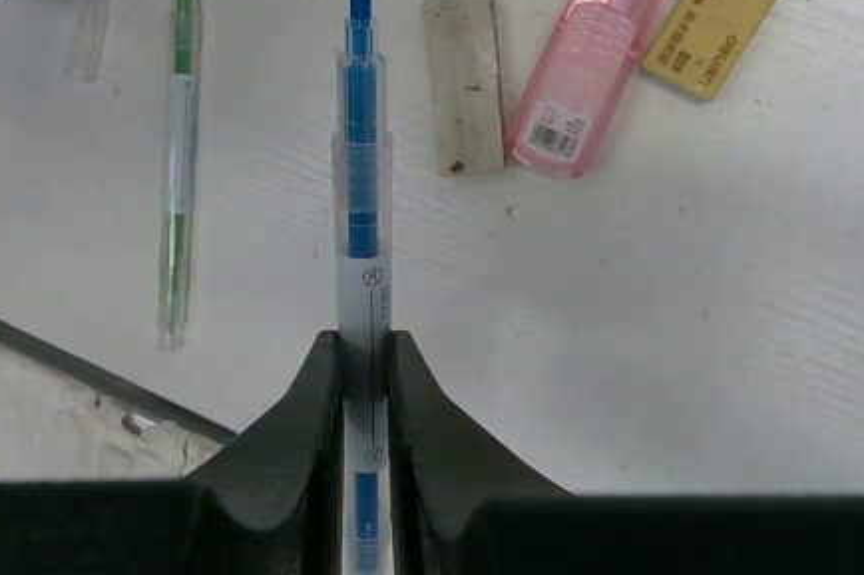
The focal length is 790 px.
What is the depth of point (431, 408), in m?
0.102
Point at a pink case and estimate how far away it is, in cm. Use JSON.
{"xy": [600, 28], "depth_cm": 21.5}
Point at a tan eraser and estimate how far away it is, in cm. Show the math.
Location: (466, 78)
Opposite edges: (431, 85), (501, 80)
Size in the image = √((501 - 431)² + (85 - 80)²) = 70 px
Real size ≈ 2.1 cm
Depth = focal length · real size / size in the image = 790 · 2.1 / 70 = 23.7 cm
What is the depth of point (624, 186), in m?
0.234
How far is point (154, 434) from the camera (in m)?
0.295
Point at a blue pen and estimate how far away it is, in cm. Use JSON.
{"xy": [359, 148], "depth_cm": 12.6}
